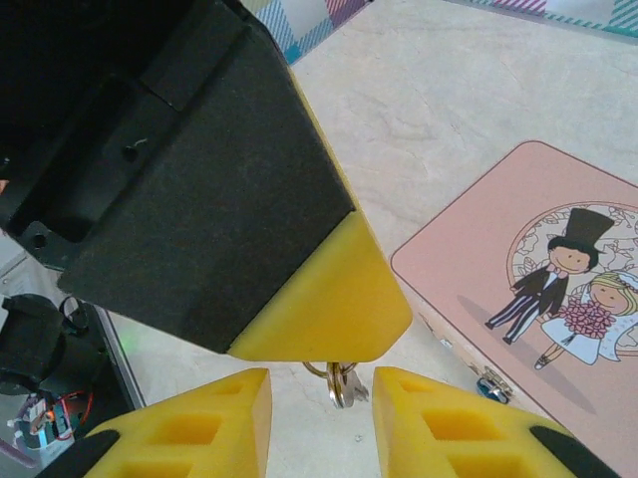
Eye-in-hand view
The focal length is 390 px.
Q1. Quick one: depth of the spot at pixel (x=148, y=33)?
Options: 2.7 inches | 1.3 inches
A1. 2.7 inches

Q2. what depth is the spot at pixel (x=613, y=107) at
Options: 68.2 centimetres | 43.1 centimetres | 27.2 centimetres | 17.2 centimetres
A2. 43.1 centimetres

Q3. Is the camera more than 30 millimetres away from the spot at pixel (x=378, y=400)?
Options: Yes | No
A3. Yes

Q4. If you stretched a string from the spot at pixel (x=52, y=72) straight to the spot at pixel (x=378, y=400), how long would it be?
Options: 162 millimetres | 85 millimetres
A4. 85 millimetres

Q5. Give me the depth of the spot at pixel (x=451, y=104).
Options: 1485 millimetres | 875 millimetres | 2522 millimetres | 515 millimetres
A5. 515 millimetres

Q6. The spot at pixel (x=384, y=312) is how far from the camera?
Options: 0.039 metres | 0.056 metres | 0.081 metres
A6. 0.081 metres

